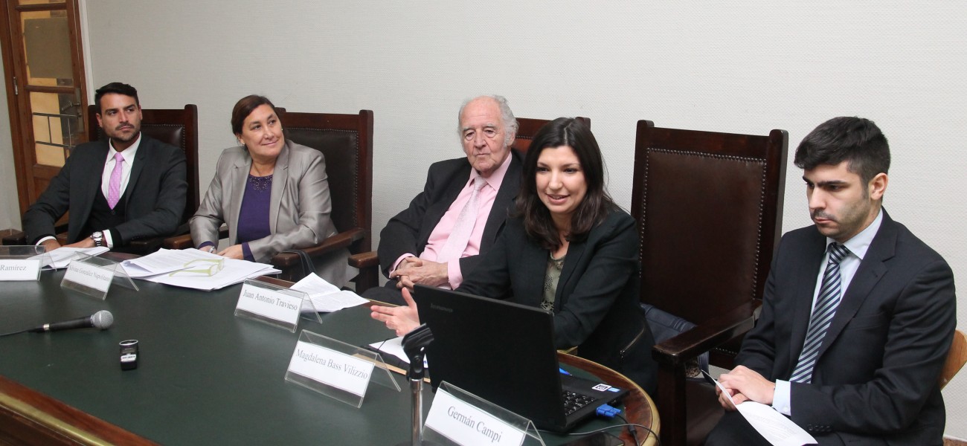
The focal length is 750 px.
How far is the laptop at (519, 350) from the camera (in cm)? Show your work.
Edge pixels: (419, 315), (626, 395)
Real size across the view ≈ 36.7 cm
Size in pixels = √((626 − 419)² + (395 − 315)²) = 222 px
Distance = focal length × real size ÷ size in pixels = 750 × 36.7 ÷ 222 = 124.0 cm
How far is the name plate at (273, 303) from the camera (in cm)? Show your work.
Edge pixels: (239, 295), (300, 314)
Real size across the view ≈ 16.1 cm
Size in pixels = √((300 − 239)² + (314 − 295)²) = 64 px
Distance = focal length × real size ÷ size in pixels = 750 × 16.1 ÷ 64 = 188.7 cm
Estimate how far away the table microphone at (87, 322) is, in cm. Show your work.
Edge pixels: (32, 328), (112, 325)
Real size across the view ≈ 19.5 cm
Size in pixels = √((112 − 32)² + (328 − 325)²) = 80 px
Distance = focal length × real size ÷ size in pixels = 750 × 19.5 ÷ 80 = 182.8 cm
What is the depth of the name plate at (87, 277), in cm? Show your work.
Edge pixels: (65, 271), (110, 285)
Real size across the view ≈ 13.5 cm
Size in pixels = √((110 − 65)² + (285 − 271)²) = 47 px
Distance = focal length × real size ÷ size in pixels = 750 × 13.5 ÷ 47 = 215.4 cm
